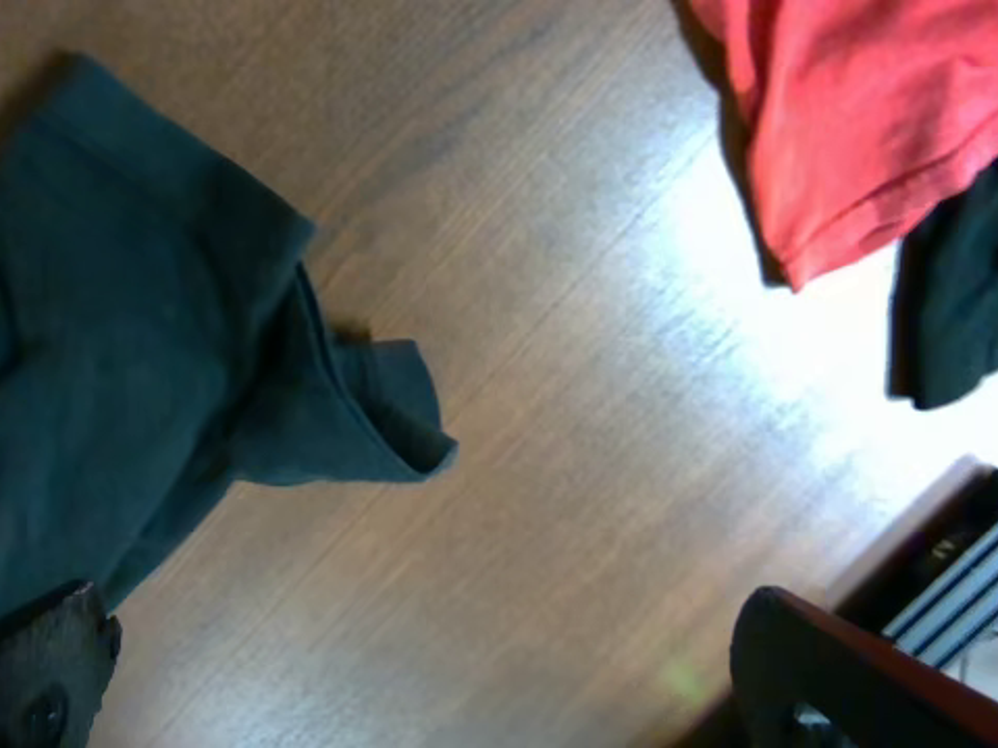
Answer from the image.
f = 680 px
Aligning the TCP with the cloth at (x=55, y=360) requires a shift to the left.
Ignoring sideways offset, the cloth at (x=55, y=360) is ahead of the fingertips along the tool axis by 10.7 cm.
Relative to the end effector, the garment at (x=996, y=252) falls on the right.
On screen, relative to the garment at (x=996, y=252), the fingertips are lower.
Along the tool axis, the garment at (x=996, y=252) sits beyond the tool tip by 21.2 cm.
